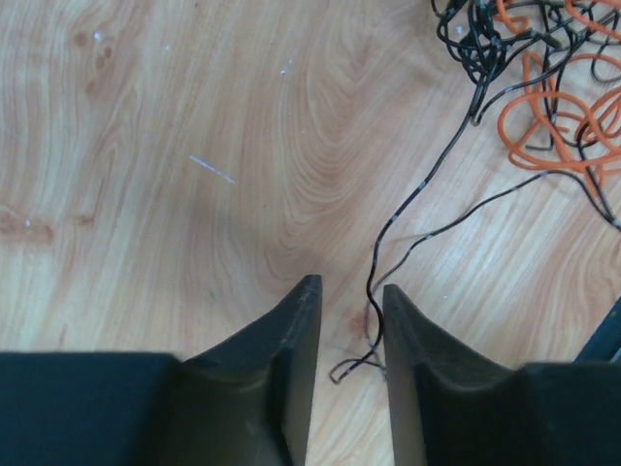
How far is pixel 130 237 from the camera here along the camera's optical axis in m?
0.208

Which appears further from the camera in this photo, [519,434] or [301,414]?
[301,414]

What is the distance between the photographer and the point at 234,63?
7.16 inches

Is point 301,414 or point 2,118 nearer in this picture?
point 301,414

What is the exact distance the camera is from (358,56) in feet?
0.581

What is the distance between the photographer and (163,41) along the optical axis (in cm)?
18.1

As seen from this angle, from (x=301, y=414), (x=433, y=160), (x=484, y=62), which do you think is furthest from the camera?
(x=433, y=160)

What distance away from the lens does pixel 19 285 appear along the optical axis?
8.63 inches

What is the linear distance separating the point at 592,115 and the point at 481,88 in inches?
1.99

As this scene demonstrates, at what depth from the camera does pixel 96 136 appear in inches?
7.68

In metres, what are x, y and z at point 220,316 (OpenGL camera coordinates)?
(-0.045, -0.042, -0.217)

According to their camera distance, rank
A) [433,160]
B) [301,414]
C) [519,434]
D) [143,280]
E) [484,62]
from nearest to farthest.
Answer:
[519,434] < [301,414] < [484,62] < [433,160] < [143,280]

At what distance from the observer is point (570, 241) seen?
0.193 meters

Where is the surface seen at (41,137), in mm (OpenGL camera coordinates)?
(-118, 42, -197)

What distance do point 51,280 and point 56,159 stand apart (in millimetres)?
60

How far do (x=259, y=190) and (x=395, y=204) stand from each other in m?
0.063

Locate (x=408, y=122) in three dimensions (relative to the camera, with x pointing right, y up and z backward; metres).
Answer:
(0.044, 0.049, -0.183)

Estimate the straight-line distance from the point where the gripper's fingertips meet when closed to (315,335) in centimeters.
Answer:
4.1

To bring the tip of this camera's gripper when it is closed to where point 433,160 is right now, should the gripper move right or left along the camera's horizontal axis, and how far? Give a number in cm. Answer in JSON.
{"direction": "right", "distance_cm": 4.1}

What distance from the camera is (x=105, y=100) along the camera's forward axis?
0.190 m

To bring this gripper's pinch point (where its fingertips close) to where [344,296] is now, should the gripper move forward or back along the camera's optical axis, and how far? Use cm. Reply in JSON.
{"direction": "forward", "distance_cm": 6.2}

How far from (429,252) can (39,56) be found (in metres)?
0.191

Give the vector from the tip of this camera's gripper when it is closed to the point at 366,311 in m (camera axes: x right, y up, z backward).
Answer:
(0.014, -0.020, -0.063)

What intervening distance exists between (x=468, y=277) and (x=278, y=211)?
99 millimetres

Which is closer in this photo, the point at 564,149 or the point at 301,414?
the point at 301,414

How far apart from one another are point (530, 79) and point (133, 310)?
217 mm

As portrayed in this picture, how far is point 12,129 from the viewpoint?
197 mm
